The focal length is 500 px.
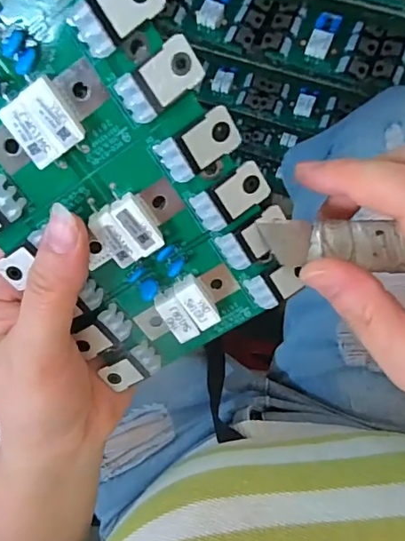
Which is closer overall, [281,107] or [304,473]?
[304,473]

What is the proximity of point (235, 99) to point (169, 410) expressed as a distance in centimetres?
38.8

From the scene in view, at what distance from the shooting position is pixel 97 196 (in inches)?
7.42

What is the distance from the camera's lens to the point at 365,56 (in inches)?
20.76

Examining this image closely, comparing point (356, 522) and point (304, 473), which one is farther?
point (304, 473)

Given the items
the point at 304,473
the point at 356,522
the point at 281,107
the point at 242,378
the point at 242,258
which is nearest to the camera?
the point at 242,258

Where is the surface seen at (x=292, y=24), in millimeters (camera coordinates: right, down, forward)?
(84, -240, 538)

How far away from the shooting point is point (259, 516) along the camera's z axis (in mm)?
233

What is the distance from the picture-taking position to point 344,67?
1.729ft

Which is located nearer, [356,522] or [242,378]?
[356,522]

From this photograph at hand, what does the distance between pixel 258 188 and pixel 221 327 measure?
65 millimetres

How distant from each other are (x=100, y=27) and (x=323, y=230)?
0.108 metres

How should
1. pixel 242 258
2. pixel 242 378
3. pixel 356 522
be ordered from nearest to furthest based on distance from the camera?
pixel 242 258, pixel 356 522, pixel 242 378

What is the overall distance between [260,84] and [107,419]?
53.8cm

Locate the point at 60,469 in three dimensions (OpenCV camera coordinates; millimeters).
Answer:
(-68, 95, 225)

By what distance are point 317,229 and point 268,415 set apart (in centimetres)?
30.4

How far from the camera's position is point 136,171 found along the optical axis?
187mm

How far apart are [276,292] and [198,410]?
316 millimetres

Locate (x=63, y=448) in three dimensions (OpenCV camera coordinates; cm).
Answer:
(-6.2, 7.9, 20.9)

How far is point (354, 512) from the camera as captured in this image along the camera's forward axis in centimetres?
23.3

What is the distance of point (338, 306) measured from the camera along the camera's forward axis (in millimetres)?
200

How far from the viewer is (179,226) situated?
19.9cm

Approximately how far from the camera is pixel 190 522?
0.234 m
